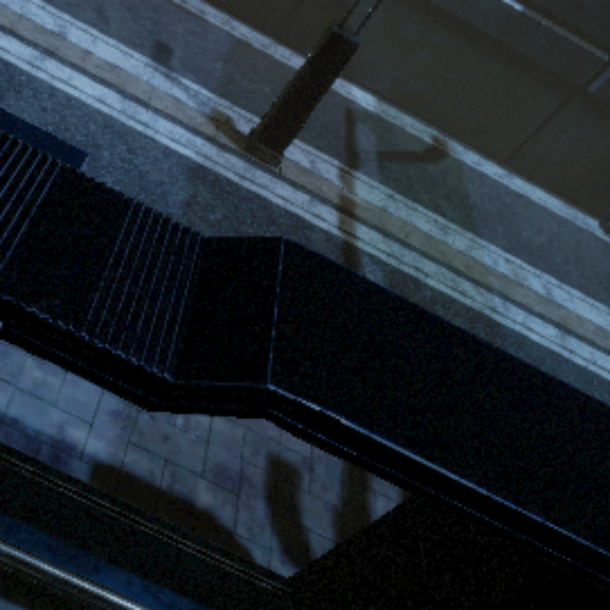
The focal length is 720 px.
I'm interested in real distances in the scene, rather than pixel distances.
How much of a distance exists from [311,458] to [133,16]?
29.1 ft

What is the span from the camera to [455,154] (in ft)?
54.8

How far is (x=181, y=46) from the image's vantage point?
1306 centimetres

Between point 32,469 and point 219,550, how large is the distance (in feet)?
5.52

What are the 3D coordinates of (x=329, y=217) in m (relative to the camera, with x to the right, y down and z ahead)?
(0.31, -1.50, 12.10)

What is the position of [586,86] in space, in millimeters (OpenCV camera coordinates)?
(5658, -4697, 16328)

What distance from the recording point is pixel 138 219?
12.8 ft

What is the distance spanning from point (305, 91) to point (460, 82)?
6.32 meters

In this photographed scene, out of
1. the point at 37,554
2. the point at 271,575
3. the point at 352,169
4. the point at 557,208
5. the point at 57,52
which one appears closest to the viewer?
the point at 37,554

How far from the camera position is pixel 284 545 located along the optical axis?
25.2 ft

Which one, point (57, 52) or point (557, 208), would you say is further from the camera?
point (557, 208)

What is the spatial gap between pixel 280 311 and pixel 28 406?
4090 millimetres

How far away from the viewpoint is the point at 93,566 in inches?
214

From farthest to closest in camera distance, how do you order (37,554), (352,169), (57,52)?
(352,169), (57,52), (37,554)

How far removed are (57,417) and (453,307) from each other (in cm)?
734

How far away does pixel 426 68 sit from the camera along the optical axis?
16.1m

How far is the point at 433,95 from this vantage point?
16523 mm

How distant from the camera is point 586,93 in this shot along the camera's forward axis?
16380mm

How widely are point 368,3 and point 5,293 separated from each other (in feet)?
45.3

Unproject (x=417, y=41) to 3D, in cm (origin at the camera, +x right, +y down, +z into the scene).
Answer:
(228, -567, 1566)

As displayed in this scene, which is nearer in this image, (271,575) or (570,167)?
(271,575)

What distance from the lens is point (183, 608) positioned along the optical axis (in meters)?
5.71

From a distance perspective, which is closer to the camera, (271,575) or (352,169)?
(271,575)
